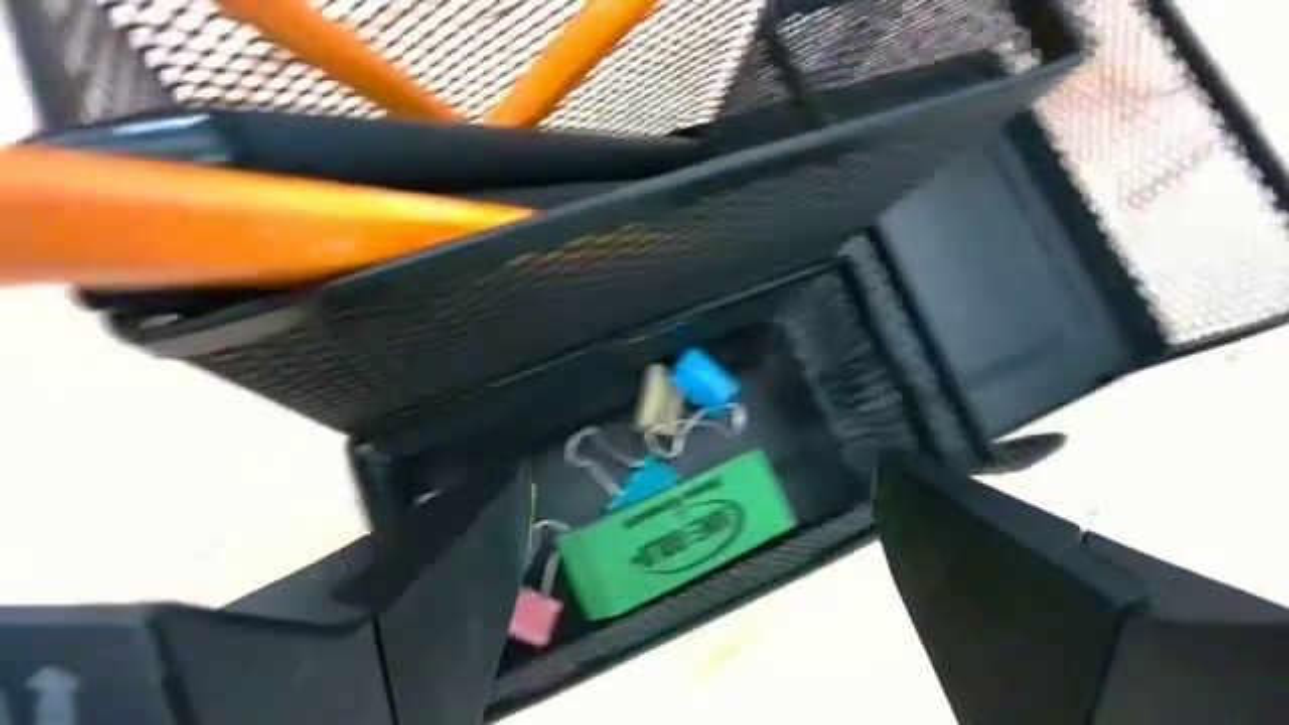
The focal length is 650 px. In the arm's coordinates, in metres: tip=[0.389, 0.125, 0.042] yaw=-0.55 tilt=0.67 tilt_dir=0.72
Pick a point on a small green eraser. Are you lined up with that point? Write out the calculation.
Small green eraser: pixel (675, 528)
Spot straight below the gripper: (660, 501)
Gap right in the image ~ 0.003 m
Gap up in the image ~ -0.005 m
Image right, in the arm's axes = (cos(yaw), sin(yaw)) = (cos(-0.55), sin(-0.55)) = (0.853, -0.523)
Image up, in the arm's axes = (-sin(yaw), cos(yaw)) = (0.523, 0.853)
Move = gap right * image right + gap up * image up = 0.003 * (0.853, -0.523) + (-0.005) * (0.523, 0.853) = (0.000, -0.006) m
Target = tip + move = (0.389, 0.125) + (0.000, -0.006) = (0.389, 0.119) m
Distance to move = sqrt(0.000**2 + (-0.006)**2) = 0.006 m
Lined up (within 0.02 m)? 0.006 < 0.02, so yes
